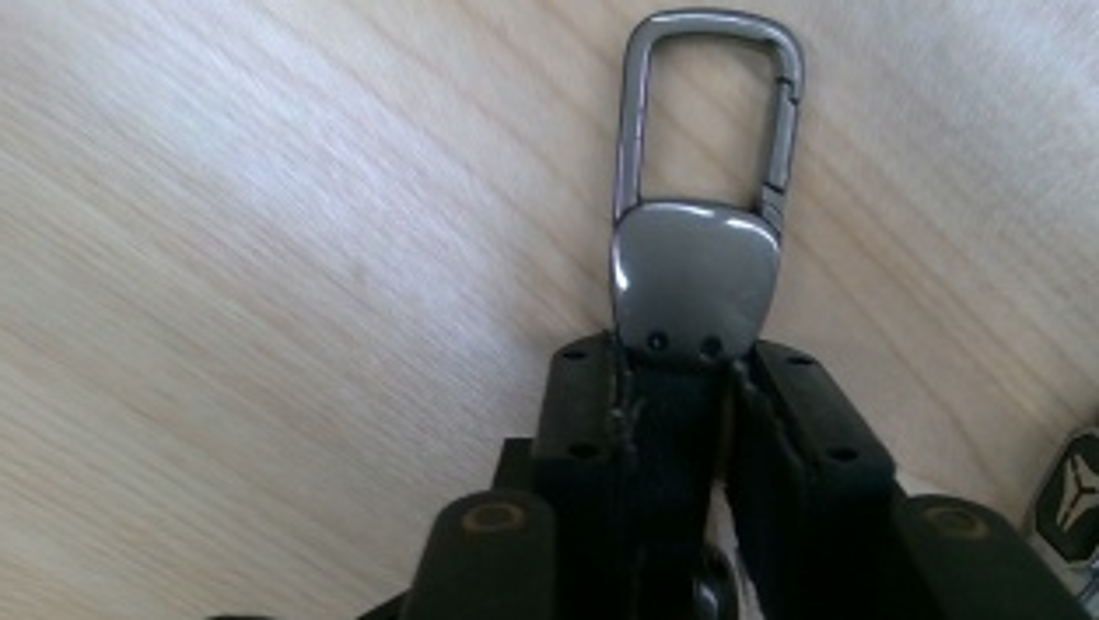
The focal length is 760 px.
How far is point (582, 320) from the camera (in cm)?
10.4
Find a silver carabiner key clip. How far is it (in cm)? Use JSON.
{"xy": [694, 246], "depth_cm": 8.1}
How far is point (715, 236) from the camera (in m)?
0.08
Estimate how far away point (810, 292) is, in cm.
10.2
